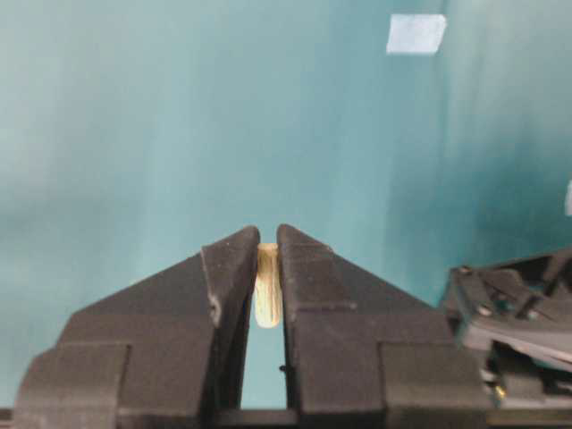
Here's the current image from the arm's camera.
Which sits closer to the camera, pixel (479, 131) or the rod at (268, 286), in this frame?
The rod at (268, 286).
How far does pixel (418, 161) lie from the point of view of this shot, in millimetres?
298 millimetres.
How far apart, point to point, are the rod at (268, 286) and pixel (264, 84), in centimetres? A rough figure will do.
17 centimetres.
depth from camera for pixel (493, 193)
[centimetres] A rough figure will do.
30 centimetres.
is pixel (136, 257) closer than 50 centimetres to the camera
Yes.
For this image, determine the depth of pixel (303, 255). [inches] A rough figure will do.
5 inches.
